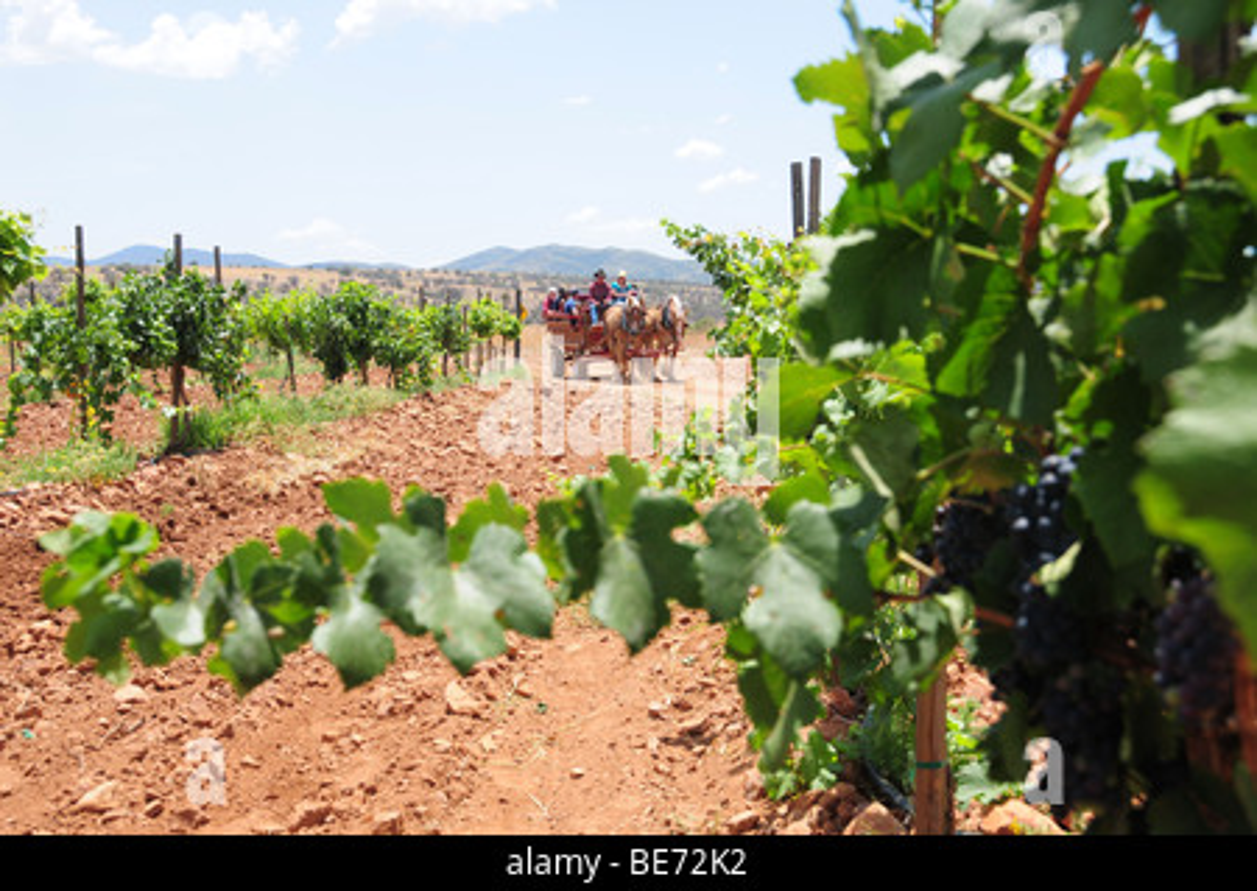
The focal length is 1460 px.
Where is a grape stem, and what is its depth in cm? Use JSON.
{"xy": [1051, 166], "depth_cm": 86.0}
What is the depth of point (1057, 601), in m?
0.860
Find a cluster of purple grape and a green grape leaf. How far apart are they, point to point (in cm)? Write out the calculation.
Cluster of purple grape: at (1060, 646), depth ≈ 85.7 cm
Green grape leaf: at (459, 590), depth ≈ 86.2 cm
Offset in the image plane ≈ 35.5 cm
Depth offset = 86.2 − 85.7 = 0.5 cm
Distance = √(offset in the image plane² + depth offset²) = √(35.5² + 0.5²) = 35.5 cm
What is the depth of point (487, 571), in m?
0.866
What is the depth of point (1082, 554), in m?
0.865
